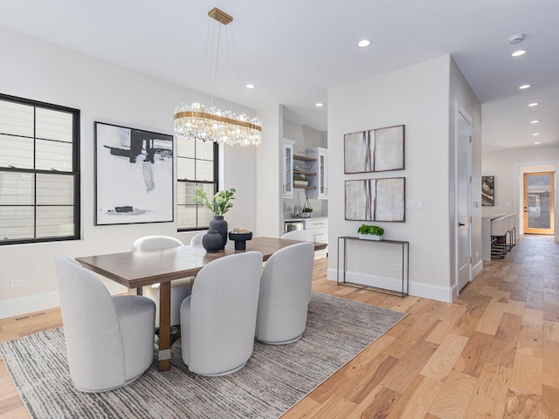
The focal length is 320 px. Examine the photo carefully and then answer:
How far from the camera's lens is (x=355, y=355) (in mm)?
2359

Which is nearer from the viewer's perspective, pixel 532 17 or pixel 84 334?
pixel 84 334

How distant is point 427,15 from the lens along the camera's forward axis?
2783 millimetres

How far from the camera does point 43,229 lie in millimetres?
3410

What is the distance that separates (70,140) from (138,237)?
1.36 metres

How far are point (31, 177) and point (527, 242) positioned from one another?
36.6 ft

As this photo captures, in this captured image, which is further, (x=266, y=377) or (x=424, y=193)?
(x=424, y=193)

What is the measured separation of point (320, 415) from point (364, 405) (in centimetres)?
27

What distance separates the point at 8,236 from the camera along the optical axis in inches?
125

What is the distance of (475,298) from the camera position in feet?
12.3

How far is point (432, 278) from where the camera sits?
3.73 meters

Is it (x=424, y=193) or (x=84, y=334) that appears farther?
(x=424, y=193)

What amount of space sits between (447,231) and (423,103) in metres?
1.53

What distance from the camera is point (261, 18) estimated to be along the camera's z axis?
9.34 feet

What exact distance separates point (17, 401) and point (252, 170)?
13.9 feet

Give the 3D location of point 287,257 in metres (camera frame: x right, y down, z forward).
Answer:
(0.06, 0.36, 2.35)

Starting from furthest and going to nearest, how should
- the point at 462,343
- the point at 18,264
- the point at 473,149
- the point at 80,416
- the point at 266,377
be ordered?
the point at 473,149
the point at 18,264
the point at 462,343
the point at 266,377
the point at 80,416

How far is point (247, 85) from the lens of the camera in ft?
14.6

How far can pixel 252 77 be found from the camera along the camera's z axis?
4176 millimetres

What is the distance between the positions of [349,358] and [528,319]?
6.80 feet

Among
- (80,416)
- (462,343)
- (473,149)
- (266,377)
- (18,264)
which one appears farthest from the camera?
(473,149)

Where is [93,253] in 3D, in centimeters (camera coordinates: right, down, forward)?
(-215, 51, 367)

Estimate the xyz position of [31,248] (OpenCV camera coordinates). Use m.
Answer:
(-2.56, 0.40, 3.26)
